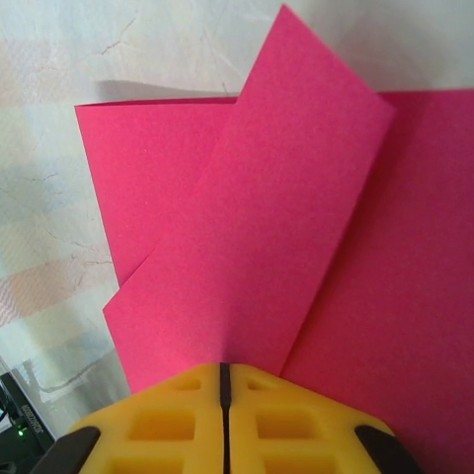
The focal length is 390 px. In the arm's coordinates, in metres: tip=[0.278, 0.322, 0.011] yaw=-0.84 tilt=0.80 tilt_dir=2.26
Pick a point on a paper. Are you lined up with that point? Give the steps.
Paper: pixel (255, 248)
Going straight down, the gripper lands at: (231, 381)
Gap right in the picture ≈ 0.009 m
Gap up in the picture ≈ 0.040 m
Picture right, in the arm's axes = (cos(yaw), sin(yaw)) = (cos(-0.84), sin(-0.84)) = (0.667, -0.745)
Picture up, in the arm's axes = (-sin(yaw), cos(yaw)) = (0.745, 0.667)
Move = gap right × picture right + gap up × picture up = 0.009 × (0.667, -0.745) + 0.040 × (0.745, 0.667) = (0.036, 0.020) m
New position = tip + move = (0.278, 0.322) + (0.036, 0.020) = (0.314, 0.342) m
Distance to move = √(0.036² + 0.020²) = 0.041 m
Lined up (within 0.02 m)? 0.041 ≥ 0.02, so no
